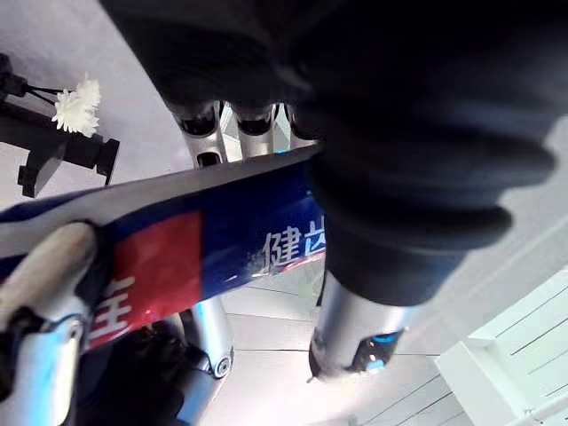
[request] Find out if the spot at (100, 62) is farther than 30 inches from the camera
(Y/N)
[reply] N.
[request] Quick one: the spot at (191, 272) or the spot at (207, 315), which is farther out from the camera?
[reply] The spot at (207, 315).
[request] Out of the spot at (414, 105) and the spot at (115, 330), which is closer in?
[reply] The spot at (414, 105).
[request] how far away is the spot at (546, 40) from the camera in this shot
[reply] 1.8 inches.
